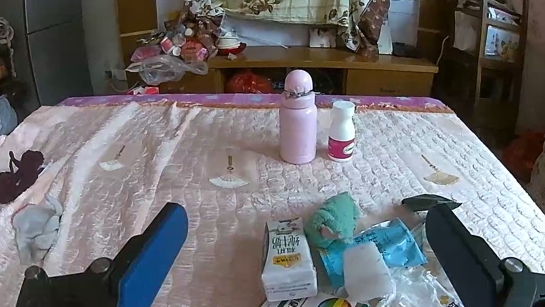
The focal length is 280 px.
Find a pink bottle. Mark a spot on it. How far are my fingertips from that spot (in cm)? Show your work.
Where the fingertips would meet: pixel (304, 197), depth ≈ 13.1 cm
Pink bottle: pixel (299, 113), depth ≈ 47.6 cm
Forward = object depth - fingertip depth = 47.6 - 13.1 = 34.5 cm
Right of the fingertips ≈ -1.0 cm
Down from the fingertips ≈ -5.3 cm
Total distance = √(forward² + right² + down²) = √(34.5² + (-1.0)² + (-5.3)²) = 34.9 cm
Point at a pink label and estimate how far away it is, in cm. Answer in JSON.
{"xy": [341, 150], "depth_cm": 51.5}
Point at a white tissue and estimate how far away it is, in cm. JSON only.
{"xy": [367, 280], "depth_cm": 21.8}
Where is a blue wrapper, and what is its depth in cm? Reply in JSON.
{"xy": [392, 239], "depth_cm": 30.7}
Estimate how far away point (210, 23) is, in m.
1.48
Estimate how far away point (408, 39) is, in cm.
172.2
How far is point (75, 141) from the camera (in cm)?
55.4
